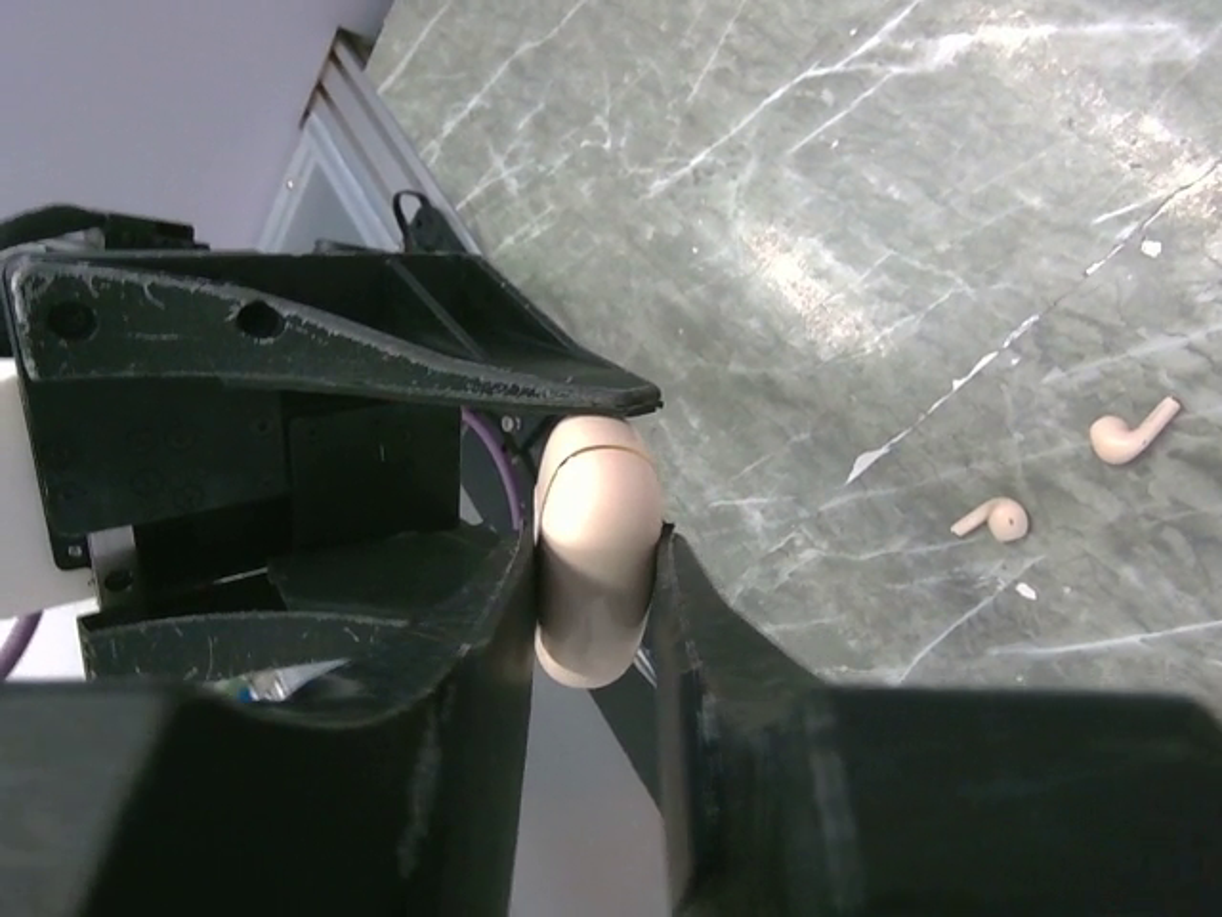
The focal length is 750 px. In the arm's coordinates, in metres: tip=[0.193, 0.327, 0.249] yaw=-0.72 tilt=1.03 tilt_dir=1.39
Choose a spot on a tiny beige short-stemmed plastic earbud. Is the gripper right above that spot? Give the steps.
Tiny beige short-stemmed plastic earbud: at (993, 518)
Spot straight below the gripper: (969, 475)
Error right in the picture: about 0.014 m
Error up in the picture: about -0.017 m
Picture right, in the arm's axes = (cos(yaw), sin(yaw)) = (cos(-0.72), sin(-0.72)) = (0.752, -0.659)
Picture up, in the arm's axes = (-sin(yaw), cos(yaw)) = (0.659, 0.752)
Move = error right * picture right + error up * picture up = 0.014 * (0.752, -0.659) + (-0.017) * (0.659, 0.752) = (-0.001, -0.022) m
Goal = tip + move = (0.193, 0.327) + (-0.001, -0.022) = (0.192, 0.305) m
Distance to move = sqrt((-0.001)^2 + (-0.022)^2) = 0.022 m
Lined up (within 0.02 m)? 0.022 >= 0.02, so no
